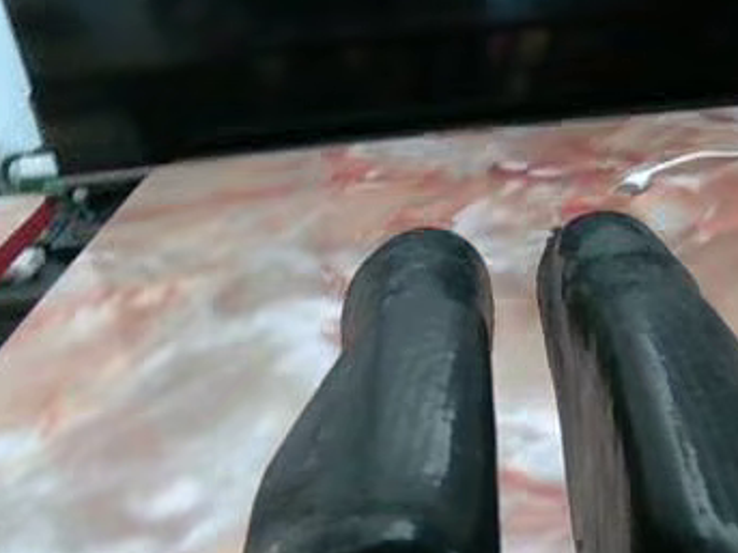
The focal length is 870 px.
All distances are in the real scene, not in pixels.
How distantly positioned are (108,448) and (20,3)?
0.822 meters

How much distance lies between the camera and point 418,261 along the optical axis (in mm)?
86

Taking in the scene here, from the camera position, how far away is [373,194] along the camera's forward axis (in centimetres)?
67.5

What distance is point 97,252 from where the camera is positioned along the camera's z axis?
0.653m

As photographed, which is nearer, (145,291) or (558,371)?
(558,371)

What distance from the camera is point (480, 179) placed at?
0.670 metres

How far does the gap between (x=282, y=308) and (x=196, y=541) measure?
0.198m

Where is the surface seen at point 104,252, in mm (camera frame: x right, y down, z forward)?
(-183, -15, 649)

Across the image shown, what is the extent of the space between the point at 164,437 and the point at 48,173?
0.862m

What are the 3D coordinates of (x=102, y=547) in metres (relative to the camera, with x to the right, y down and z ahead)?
(-0.099, 0.102, 0.334)

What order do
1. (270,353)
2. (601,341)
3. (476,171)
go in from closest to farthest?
(601,341)
(270,353)
(476,171)

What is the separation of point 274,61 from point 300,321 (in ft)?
2.126

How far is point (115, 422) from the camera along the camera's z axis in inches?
16.58

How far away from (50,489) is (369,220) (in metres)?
0.306

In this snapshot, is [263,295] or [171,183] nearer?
[263,295]

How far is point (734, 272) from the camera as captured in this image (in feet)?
1.492

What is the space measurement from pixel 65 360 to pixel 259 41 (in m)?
0.653

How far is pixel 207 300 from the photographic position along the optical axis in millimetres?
536

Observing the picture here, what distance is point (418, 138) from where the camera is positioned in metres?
0.781

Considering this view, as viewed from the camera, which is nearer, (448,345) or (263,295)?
(448,345)

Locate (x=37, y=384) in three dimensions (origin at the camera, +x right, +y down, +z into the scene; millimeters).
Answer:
(-168, 57, 471)

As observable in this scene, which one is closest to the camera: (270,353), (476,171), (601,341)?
(601,341)

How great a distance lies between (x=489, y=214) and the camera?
23.61 inches
